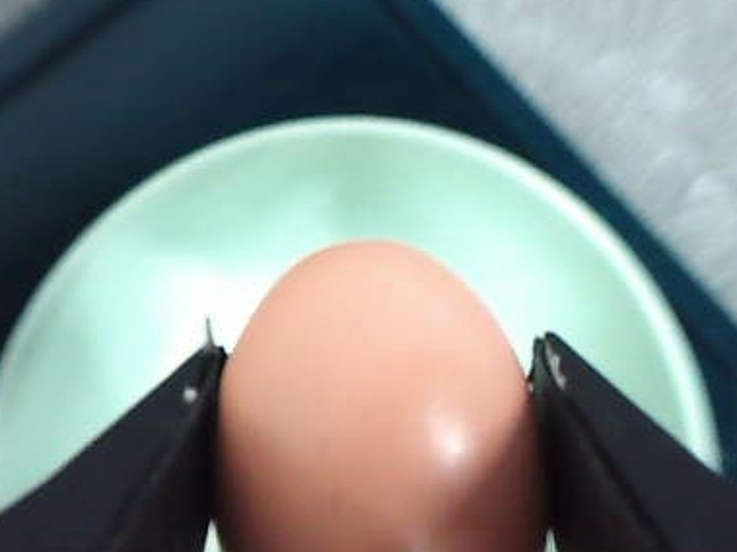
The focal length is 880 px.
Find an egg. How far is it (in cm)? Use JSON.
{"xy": [382, 477], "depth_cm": 10.0}
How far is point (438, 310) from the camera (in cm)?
11.0
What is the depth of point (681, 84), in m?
0.250
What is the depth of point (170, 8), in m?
0.241
